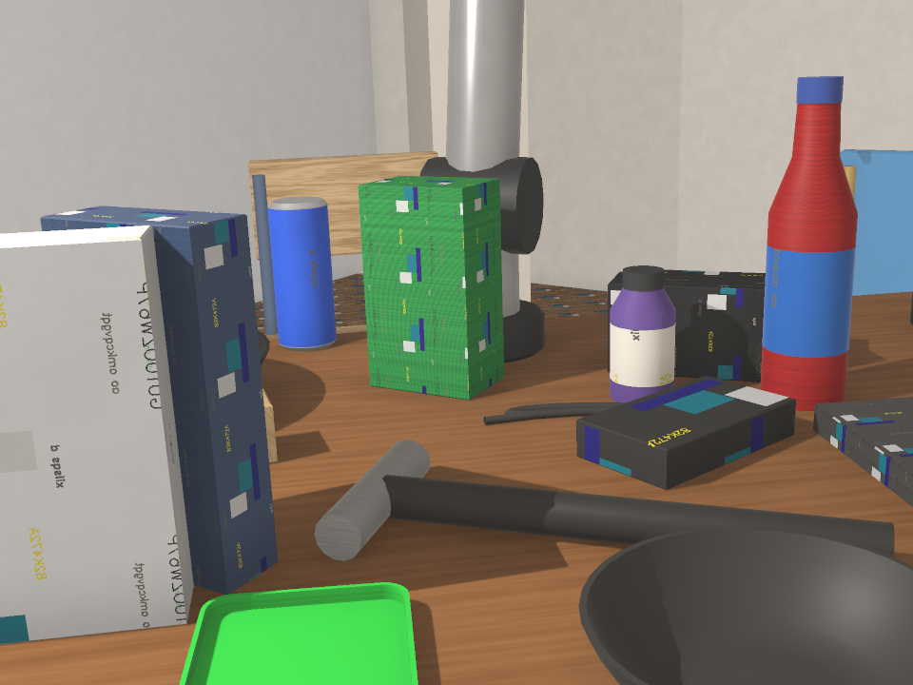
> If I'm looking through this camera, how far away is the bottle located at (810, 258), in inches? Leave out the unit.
28.1
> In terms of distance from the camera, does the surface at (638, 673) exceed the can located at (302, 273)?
no
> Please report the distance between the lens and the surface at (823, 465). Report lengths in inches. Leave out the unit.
25.5
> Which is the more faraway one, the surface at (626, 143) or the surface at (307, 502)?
surface at (626, 143)
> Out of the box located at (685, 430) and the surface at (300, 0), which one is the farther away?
surface at (300, 0)
